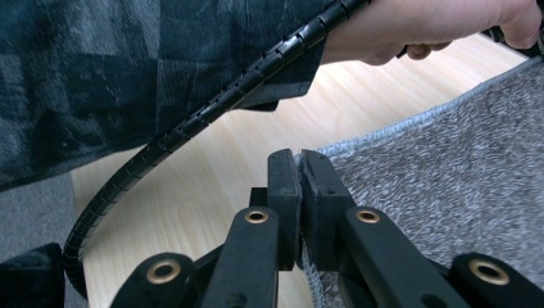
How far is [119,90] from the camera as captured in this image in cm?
12.4

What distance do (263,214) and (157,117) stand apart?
92 millimetres

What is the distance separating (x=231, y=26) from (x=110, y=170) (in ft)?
0.596

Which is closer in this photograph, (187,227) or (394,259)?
(394,259)

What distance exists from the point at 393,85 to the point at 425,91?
0.039 m

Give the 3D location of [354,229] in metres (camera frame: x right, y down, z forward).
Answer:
(0.020, 0.018, 0.067)

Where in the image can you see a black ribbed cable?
(194, 122)

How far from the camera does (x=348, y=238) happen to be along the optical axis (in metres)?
0.069

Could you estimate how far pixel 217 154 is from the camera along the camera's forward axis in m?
0.261

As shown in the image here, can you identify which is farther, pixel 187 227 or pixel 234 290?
pixel 187 227

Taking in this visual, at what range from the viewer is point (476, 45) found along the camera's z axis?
17.08 inches

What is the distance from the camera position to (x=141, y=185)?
0.235 meters

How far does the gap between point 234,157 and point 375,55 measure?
0.150 metres

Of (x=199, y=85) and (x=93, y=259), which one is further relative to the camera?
(x=93, y=259)

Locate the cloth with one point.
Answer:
[450,173]

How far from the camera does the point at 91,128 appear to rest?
131 mm

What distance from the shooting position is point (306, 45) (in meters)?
0.124

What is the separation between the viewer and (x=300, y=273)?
7.69 inches

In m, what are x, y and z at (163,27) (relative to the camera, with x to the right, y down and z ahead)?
(-0.046, -0.054, 0.118)
